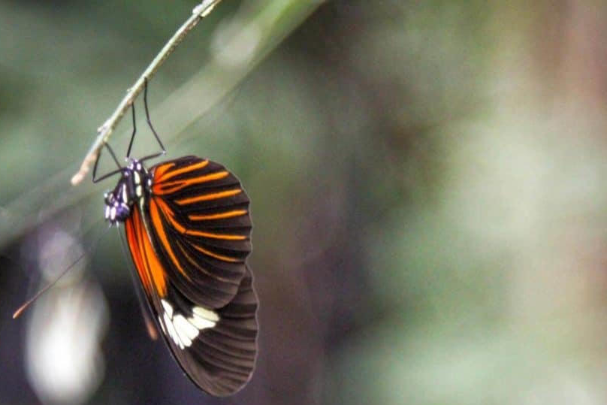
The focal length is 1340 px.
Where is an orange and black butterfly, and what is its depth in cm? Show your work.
Pixel: (191, 261)
Edges: (145, 83), (233, 392)
Size in the image = sqrt((233 - 145)^2 + (392 - 83)^2) = 321 px
True size: about 5.3 cm
Depth = focal length * true size / size in the image = 1340 * 5.3 / 321 = 22.1 cm
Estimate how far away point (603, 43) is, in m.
0.322
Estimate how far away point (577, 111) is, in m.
0.320
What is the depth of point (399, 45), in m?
0.335
